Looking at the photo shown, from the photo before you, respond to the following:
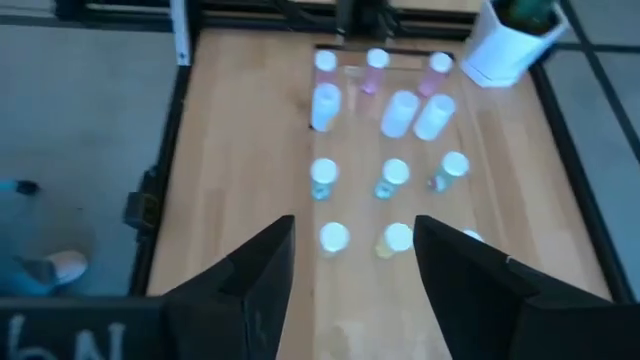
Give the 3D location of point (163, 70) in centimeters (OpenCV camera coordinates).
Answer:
(-79.2, -55.5, 165.6)

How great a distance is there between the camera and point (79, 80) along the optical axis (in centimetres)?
160.3

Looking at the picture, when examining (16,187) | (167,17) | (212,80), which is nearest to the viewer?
(212,80)

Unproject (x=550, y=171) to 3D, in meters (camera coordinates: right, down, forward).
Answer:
(0.430, -0.013, 0.595)

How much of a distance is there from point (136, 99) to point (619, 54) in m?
2.73

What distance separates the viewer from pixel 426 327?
0.34 meters

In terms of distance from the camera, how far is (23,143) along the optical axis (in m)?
1.44

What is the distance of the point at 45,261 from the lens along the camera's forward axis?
3.681 feet

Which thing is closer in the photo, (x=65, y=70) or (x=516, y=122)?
(x=516, y=122)

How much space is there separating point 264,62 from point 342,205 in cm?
41.0

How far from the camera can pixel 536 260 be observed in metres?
0.52

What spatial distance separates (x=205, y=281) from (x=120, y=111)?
1.77 m

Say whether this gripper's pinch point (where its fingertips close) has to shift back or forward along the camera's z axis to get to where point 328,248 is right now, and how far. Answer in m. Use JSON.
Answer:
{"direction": "forward", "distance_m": 0.199}

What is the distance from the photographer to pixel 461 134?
619 millimetres

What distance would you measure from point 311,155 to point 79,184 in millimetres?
1285

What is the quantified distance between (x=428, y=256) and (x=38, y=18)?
245.4cm

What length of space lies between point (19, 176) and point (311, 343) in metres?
1.66

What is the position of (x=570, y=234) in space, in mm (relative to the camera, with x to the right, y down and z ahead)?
(428, 95, 545)

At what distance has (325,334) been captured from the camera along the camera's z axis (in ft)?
1.07

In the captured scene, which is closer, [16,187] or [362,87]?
[362,87]

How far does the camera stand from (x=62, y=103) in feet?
5.06

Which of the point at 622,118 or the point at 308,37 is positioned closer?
the point at 308,37

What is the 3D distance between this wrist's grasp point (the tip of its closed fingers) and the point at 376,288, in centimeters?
26.4

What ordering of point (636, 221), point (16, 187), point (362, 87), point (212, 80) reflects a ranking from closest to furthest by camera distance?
point (362, 87) → point (212, 80) → point (16, 187) → point (636, 221)

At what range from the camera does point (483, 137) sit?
619 millimetres

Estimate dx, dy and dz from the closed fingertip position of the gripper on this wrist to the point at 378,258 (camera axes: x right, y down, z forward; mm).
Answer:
(57, 71, 253)

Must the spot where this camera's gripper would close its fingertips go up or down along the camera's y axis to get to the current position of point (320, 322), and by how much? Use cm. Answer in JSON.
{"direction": "down", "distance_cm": 12.8}
